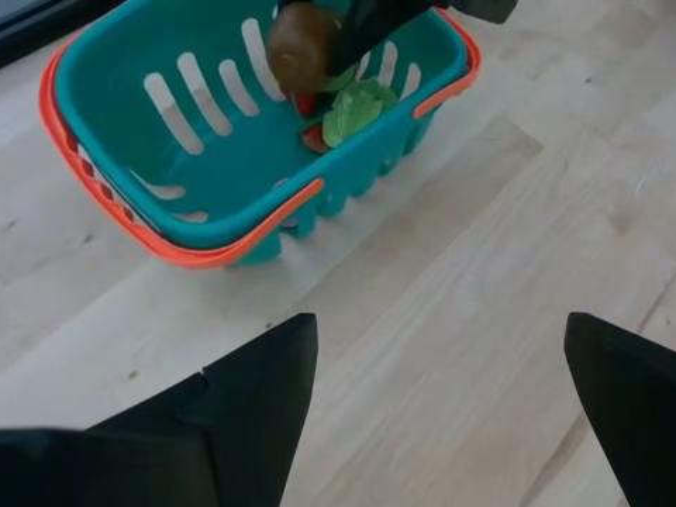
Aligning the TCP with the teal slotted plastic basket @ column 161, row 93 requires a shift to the left.
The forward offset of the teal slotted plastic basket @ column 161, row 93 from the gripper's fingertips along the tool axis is 8.9 in.
